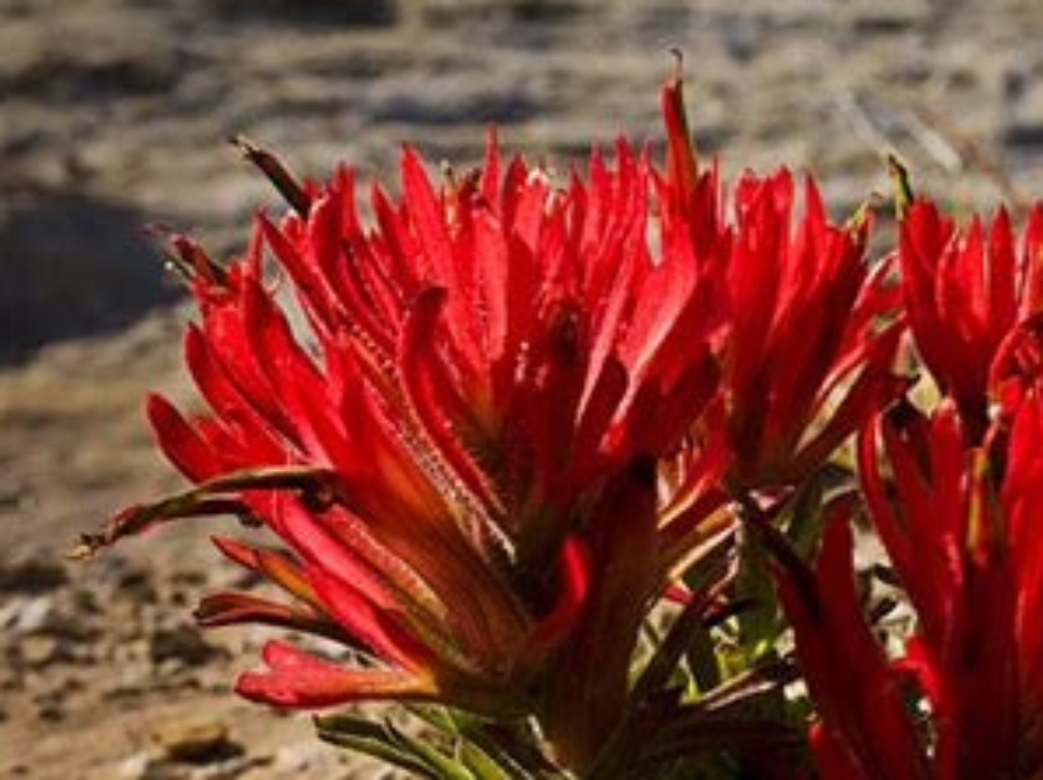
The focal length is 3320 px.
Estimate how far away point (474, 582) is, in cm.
35.9
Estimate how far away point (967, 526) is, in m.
0.348
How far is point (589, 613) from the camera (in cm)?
36.0
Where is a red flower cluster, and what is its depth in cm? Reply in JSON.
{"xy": [701, 390], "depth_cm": 36.0}
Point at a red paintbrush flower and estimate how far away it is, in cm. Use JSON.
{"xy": [453, 438], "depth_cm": 35.5}
